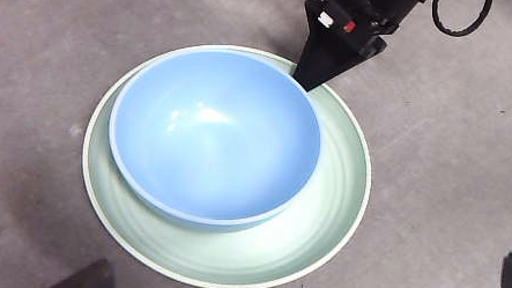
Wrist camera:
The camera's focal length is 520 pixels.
fingertips to the green plate at [267, 255], forward component along the gripper's pointing direction only?
=> about 20.4 centimeters
how far forward must the claw go to be level with the blue bowl at [215, 144]
=> about 27.0 centimeters
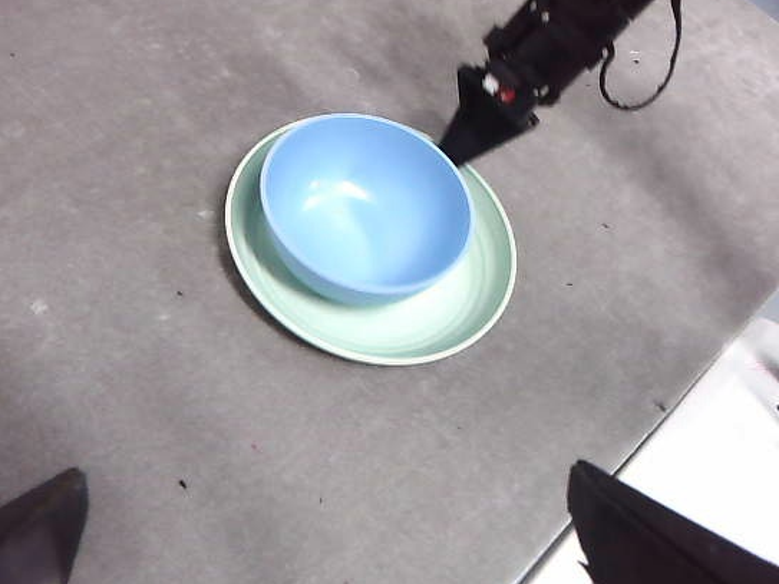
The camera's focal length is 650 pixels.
fingertips to the green plate at [421, 329], forward component along the gripper's pointing direction only?
=> about 30.2 centimeters
how far forward must the claw go to be level with the blue bowl at [366, 204]
=> about 36.8 centimeters
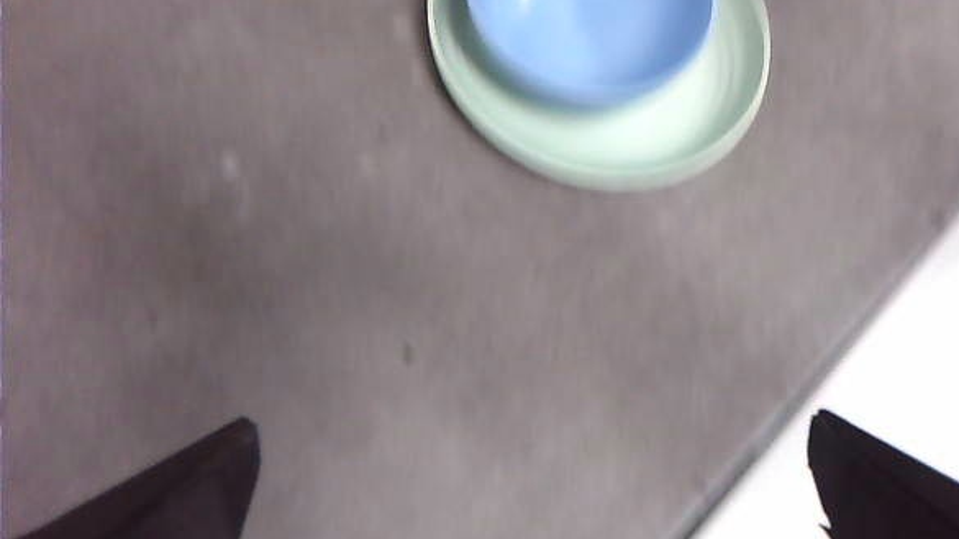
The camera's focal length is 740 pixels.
fingertips to the green plate at [649, 141], forward component along the gripper's pointing direction only?
=> about 32.3 centimeters
